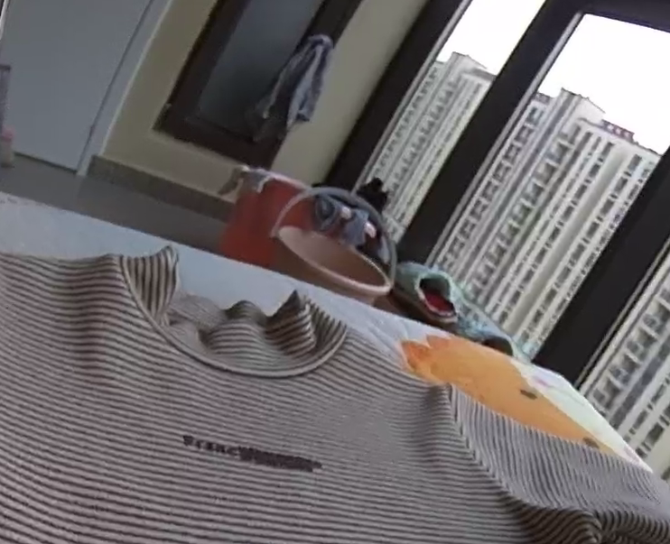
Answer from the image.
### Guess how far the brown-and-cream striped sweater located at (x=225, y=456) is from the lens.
approx. 24.4 centimeters

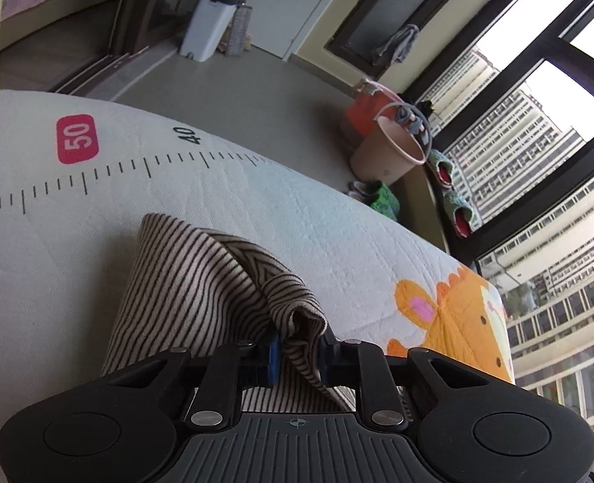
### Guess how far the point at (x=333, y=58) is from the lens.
approx. 184.3 centimeters

